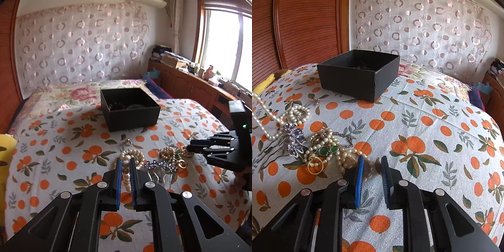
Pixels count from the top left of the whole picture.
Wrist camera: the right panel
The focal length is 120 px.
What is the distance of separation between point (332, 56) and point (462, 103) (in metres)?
1.290

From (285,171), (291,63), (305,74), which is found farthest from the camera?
(291,63)

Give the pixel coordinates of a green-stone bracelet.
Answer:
(323, 150)

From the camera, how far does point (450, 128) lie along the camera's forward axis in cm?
17.1

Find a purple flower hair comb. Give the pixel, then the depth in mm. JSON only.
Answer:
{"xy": [294, 140], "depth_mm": 124}

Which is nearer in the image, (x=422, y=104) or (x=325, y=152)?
(x=325, y=152)

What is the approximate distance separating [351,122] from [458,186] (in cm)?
16.8

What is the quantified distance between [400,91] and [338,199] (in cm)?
21.4

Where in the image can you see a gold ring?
(315, 164)

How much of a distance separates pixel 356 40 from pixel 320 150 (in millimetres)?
2362

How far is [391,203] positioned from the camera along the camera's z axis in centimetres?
6.4

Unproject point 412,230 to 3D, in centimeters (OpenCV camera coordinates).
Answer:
(1.7, 4.8, 3.8)

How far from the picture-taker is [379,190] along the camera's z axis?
0.107 meters

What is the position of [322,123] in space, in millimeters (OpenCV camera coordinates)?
(-81, -4, 162)

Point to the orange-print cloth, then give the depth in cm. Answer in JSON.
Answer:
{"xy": [431, 136], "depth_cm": 15.7}

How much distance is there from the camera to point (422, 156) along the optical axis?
0.443ft

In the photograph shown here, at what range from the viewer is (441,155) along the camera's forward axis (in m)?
0.137

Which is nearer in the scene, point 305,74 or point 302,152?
point 302,152

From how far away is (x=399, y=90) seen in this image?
9.12 inches

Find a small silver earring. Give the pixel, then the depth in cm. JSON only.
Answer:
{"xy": [317, 101], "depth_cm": 19.5}

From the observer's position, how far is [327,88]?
221 mm

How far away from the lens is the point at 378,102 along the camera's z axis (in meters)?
0.200
